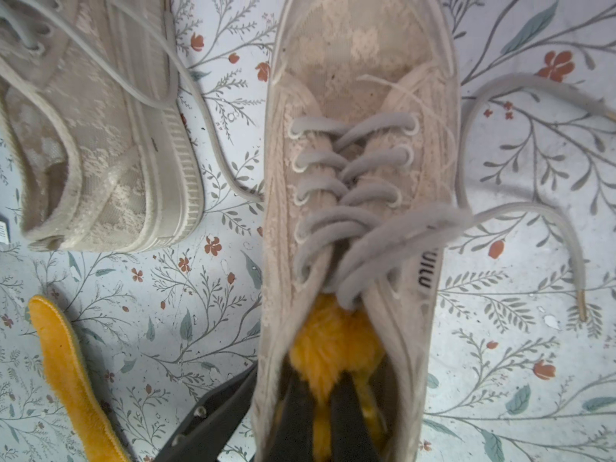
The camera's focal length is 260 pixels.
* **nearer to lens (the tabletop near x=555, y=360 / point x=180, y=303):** the tabletop near x=555, y=360
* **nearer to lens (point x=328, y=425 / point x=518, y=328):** point x=328, y=425
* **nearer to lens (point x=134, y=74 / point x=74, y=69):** point x=74, y=69
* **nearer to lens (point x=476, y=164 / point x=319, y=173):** point x=319, y=173
